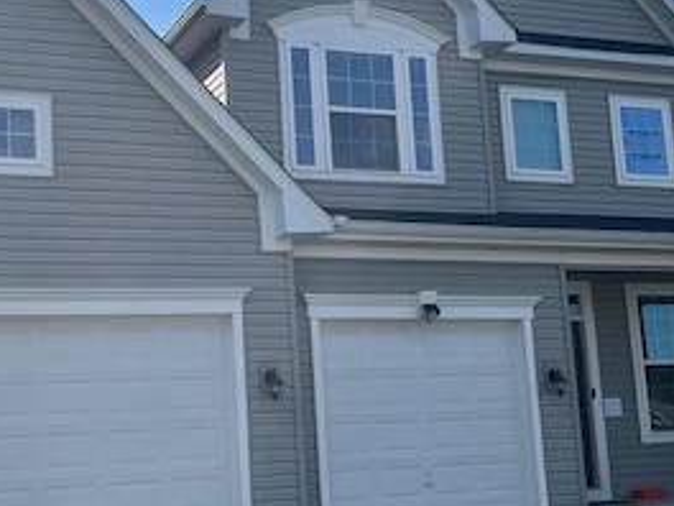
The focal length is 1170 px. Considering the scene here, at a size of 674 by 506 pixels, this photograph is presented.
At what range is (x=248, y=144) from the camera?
11.3 meters

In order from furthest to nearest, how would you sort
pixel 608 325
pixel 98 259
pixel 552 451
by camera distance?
pixel 608 325 → pixel 552 451 → pixel 98 259

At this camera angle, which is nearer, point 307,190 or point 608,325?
point 307,190

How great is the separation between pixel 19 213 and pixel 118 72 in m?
1.69

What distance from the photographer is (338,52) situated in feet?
44.5

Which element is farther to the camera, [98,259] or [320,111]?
[320,111]

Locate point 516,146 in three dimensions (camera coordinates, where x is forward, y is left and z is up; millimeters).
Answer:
(14846, -2265, 1342)

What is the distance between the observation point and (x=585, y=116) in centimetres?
1544

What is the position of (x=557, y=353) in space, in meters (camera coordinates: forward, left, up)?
(13.10, -2.44, -1.11)

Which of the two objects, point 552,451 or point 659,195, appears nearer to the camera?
point 552,451

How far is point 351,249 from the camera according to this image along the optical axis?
12021 mm

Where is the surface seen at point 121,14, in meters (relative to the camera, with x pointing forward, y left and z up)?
(10.84, 2.03, 2.25)

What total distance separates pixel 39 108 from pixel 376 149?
4346 millimetres

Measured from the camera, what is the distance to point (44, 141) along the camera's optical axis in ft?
35.0

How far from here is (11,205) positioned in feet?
34.2

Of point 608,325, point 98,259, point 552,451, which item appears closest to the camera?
point 98,259

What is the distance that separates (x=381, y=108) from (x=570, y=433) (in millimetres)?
4249

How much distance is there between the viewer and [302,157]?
517 inches

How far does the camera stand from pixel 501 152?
1473 centimetres

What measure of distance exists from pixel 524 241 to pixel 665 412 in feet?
13.2

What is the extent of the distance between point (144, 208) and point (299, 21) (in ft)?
11.7

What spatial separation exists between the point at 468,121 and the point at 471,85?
1.50ft

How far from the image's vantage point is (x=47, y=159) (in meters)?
10.6
